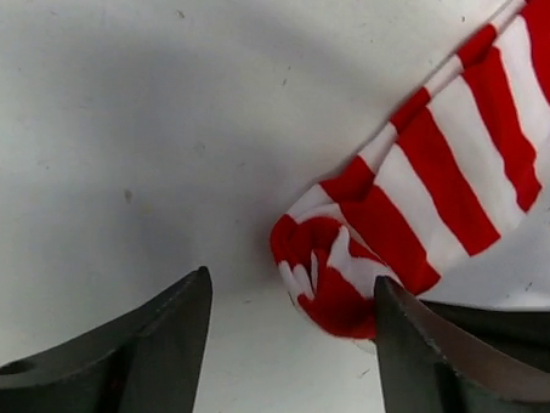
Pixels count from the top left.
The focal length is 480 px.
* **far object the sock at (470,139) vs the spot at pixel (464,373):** the sock at (470,139)
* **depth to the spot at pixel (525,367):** 7.4 cm
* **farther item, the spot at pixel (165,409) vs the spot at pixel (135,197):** the spot at pixel (135,197)
